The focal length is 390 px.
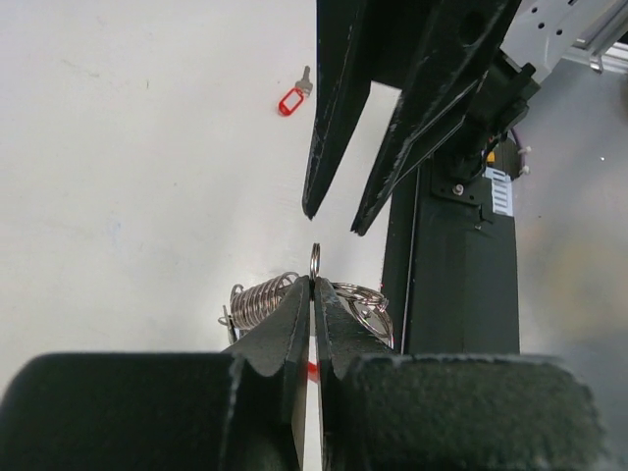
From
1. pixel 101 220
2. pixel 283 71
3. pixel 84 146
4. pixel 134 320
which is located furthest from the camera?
pixel 283 71

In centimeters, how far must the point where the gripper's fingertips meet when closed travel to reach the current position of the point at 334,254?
29.6

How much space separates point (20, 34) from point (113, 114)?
0.593 ft

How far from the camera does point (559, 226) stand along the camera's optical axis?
508 millimetres

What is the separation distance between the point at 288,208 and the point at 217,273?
4.47 inches

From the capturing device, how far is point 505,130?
440 mm

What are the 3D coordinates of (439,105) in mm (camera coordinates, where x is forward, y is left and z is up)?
(138, -44, 49)

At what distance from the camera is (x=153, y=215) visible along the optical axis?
0.43 m

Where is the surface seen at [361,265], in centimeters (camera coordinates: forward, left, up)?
(44.4, -5.2, -2.7)

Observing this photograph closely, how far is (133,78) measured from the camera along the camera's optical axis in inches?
19.90

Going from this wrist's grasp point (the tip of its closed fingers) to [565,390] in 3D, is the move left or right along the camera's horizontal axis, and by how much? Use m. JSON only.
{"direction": "right", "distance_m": 0.023}

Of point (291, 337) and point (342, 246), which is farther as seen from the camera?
point (342, 246)

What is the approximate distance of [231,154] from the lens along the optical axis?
0.48m

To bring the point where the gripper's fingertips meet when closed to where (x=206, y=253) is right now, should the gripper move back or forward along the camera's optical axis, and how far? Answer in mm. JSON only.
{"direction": "forward", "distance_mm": 273}

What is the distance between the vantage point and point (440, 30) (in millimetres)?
123

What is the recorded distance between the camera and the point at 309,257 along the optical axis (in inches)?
17.30

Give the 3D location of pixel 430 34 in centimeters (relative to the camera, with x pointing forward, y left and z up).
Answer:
(12.4, -3.7, 6.7)

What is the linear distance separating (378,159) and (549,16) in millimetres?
359

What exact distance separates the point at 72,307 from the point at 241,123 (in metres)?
0.29

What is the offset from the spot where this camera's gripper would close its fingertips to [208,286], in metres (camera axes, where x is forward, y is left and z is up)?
(0.259, 0.113, -0.030)

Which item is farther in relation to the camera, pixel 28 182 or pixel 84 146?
pixel 84 146

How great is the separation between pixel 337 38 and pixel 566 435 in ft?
0.45

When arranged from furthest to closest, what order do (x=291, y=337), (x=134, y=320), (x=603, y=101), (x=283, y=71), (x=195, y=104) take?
(x=603, y=101)
(x=283, y=71)
(x=195, y=104)
(x=134, y=320)
(x=291, y=337)

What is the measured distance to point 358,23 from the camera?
132 millimetres

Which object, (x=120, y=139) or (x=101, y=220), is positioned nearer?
(x=101, y=220)

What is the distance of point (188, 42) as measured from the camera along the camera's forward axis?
545 millimetres

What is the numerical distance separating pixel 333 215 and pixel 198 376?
435mm
